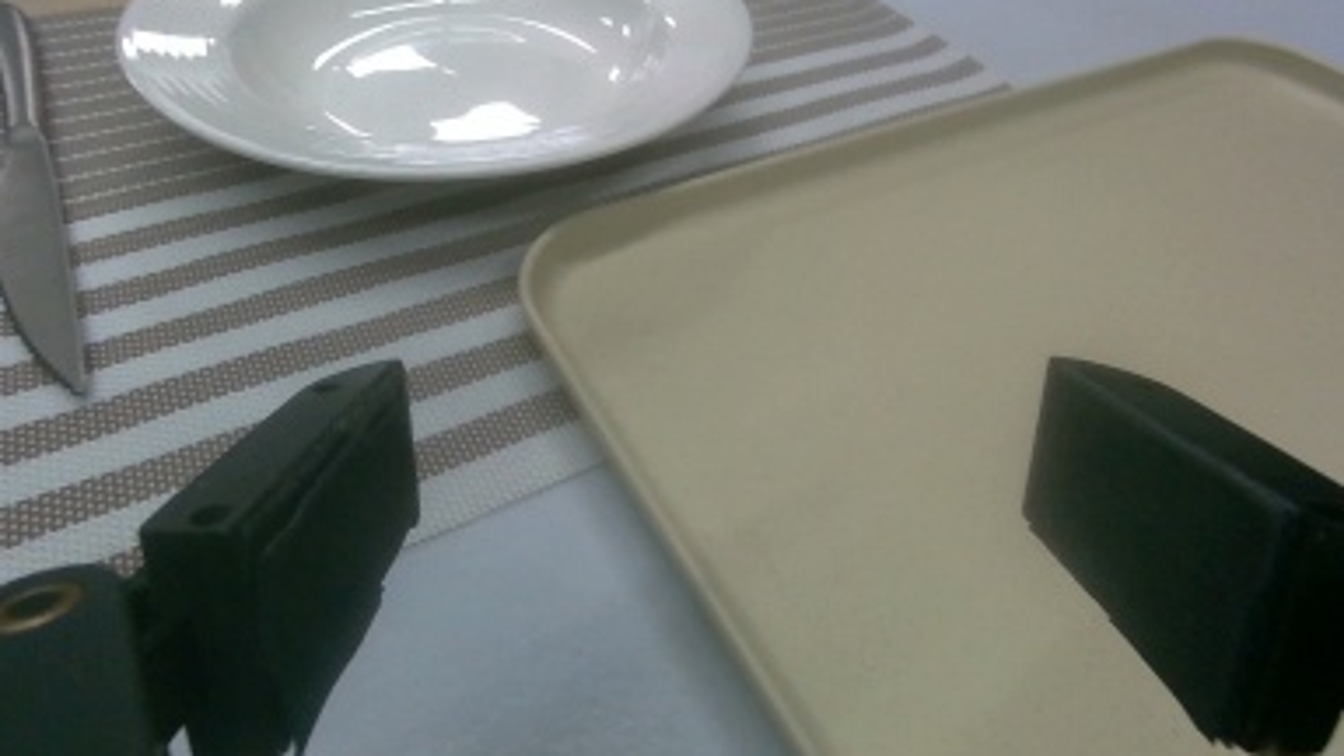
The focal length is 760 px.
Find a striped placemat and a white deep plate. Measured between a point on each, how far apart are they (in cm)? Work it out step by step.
Striped placemat: at (267, 274), depth ≈ 21.2 cm
White deep plate: at (365, 54), depth ≈ 29.2 cm
Offset across the image ≈ 9.3 cm
Depth offset = 29.2 - 21.2 = 8.0 cm
Distance = √(offset across the image² + depth offset²) = √(9.3² + 8.0²) = 12.3 cm
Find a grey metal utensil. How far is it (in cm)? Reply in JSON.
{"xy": [15, 208], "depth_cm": 22.2}
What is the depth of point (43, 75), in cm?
28.1
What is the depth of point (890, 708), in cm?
14.9
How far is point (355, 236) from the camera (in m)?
0.23
